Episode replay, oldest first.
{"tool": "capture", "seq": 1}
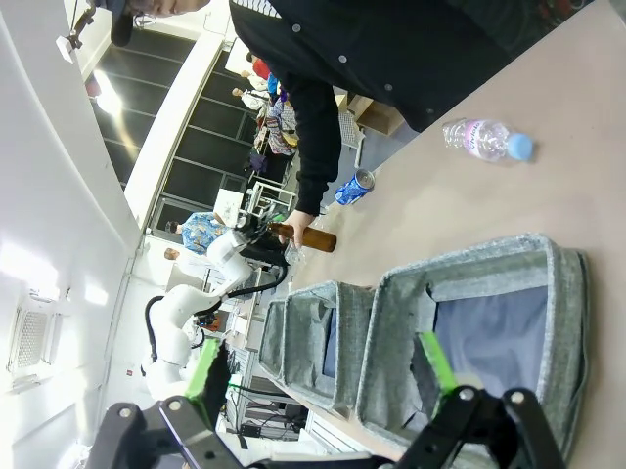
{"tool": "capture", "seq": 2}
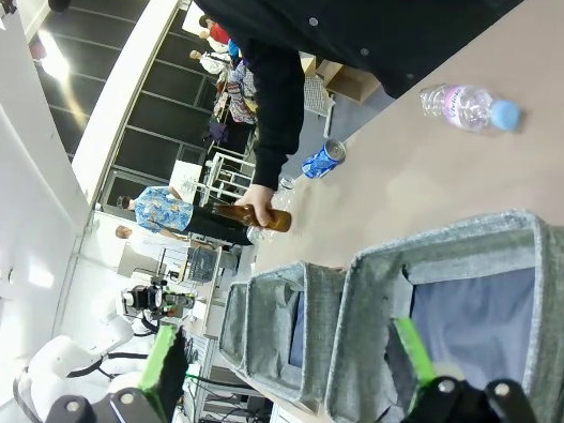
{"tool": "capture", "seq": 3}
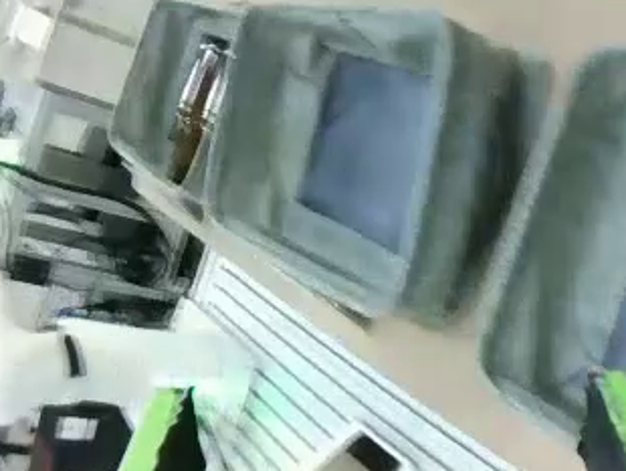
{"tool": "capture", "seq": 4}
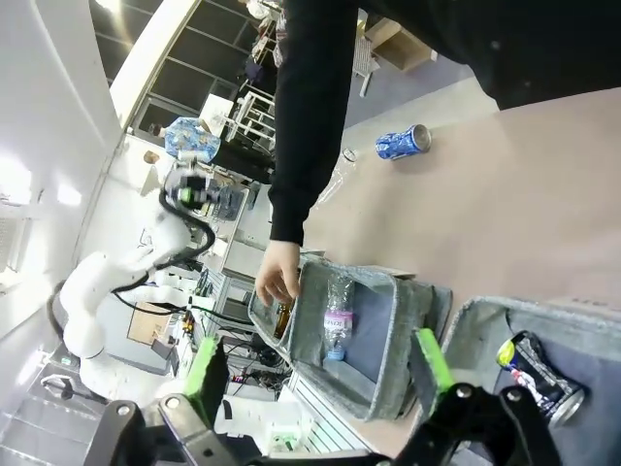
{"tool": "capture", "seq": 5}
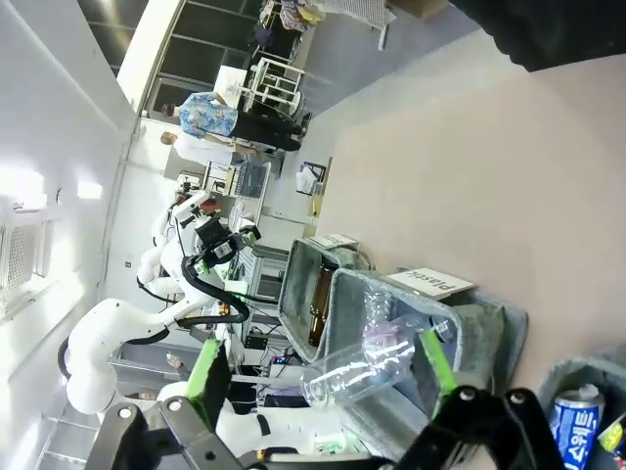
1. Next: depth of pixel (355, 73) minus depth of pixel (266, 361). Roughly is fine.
Approximately 0.7 metres.
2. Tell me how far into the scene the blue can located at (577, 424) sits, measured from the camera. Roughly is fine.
Approximately 0.2 metres.
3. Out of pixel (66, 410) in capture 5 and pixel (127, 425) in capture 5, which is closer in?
Pixel (127, 425) in capture 5.
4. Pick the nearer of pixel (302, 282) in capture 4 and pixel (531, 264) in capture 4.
Pixel (531, 264) in capture 4.
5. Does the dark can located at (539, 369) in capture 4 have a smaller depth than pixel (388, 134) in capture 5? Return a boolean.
True
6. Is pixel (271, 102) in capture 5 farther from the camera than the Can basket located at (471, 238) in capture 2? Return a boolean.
True
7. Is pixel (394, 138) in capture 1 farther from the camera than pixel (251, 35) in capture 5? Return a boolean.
False
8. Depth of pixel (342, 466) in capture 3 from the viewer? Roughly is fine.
Approximately 0.8 metres.
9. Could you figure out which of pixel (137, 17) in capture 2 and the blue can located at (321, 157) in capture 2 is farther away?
Pixel (137, 17) in capture 2.
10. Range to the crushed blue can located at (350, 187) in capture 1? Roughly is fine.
Approximately 0.8 metres.
